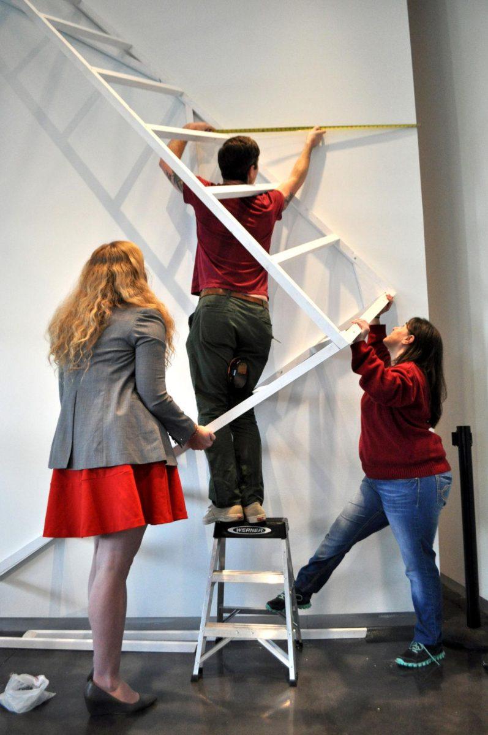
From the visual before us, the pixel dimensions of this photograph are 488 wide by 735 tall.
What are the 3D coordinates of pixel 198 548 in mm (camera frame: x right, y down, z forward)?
(-217, 856, 2832)

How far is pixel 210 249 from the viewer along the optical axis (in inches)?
101

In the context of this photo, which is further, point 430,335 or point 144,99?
point 144,99

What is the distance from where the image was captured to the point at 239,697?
7.02 feet

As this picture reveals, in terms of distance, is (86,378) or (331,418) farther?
(331,418)

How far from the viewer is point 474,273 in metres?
2.96

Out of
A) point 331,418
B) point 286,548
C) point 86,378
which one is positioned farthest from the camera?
point 331,418

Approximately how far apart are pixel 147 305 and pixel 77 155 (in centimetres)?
135

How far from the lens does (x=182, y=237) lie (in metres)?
2.91

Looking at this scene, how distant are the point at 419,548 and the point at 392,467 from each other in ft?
1.09

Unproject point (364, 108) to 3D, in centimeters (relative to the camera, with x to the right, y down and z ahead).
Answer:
(59, -127, 292)

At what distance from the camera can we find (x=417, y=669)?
91.2 inches

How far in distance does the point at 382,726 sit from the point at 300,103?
2658 millimetres

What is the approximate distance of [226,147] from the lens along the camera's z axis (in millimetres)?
2551

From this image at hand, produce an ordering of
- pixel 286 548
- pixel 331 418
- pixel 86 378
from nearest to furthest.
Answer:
pixel 86 378
pixel 286 548
pixel 331 418

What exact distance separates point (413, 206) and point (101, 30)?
1769mm

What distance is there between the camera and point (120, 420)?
6.31 feet

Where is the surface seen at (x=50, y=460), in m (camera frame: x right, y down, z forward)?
(-0.65, 0.31, 2.01)

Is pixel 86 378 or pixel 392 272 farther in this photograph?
pixel 392 272

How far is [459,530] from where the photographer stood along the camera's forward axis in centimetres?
324

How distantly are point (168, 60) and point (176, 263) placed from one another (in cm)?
100

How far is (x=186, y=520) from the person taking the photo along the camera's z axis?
9.39ft

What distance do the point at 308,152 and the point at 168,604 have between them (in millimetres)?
2237
